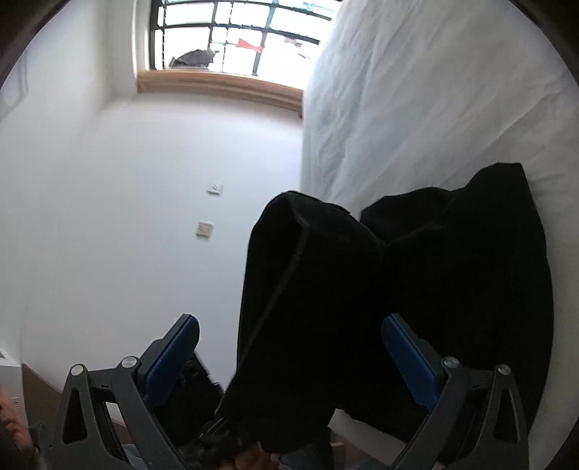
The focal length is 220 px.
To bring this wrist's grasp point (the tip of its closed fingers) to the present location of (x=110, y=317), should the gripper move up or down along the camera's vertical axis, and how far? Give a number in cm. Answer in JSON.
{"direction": "down", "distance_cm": 33.7}

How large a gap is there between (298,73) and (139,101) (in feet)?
5.897

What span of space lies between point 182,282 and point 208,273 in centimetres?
15.5

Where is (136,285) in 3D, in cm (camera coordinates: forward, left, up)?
(104.6, 84.3, -19.1)

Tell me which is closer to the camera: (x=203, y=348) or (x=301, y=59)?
(x=203, y=348)

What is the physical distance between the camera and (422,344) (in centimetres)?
7.7

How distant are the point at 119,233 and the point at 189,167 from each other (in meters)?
0.667

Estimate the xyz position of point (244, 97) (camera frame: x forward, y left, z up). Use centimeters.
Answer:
(190.7, 44.5, 159.5)

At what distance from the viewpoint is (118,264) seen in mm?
1049

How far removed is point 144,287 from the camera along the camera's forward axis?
1.054 metres

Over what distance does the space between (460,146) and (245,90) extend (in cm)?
239.5

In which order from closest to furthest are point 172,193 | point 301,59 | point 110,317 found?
point 110,317
point 172,193
point 301,59

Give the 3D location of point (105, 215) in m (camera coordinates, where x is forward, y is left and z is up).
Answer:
(1.121, 1.205, 0.236)

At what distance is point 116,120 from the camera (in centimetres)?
142.3

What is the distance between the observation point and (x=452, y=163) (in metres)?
0.136

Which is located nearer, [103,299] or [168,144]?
[103,299]

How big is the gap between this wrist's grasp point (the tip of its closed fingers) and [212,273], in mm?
1150

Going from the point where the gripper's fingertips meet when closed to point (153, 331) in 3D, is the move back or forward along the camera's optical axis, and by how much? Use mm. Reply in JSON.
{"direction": "forward", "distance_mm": 854}

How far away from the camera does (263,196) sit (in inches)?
59.10

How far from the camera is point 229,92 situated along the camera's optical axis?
185.2 cm

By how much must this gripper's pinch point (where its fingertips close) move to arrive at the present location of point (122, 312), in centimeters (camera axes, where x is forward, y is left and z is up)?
(83.5, 91.4, -30.0)

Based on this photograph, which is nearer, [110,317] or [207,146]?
[110,317]

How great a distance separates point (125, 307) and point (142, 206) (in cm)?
65.0

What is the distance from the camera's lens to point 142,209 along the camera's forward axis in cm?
121.4

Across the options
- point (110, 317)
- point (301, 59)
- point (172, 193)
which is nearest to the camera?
point (110, 317)

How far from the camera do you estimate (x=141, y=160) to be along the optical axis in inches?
52.83

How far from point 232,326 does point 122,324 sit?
2.079 feet
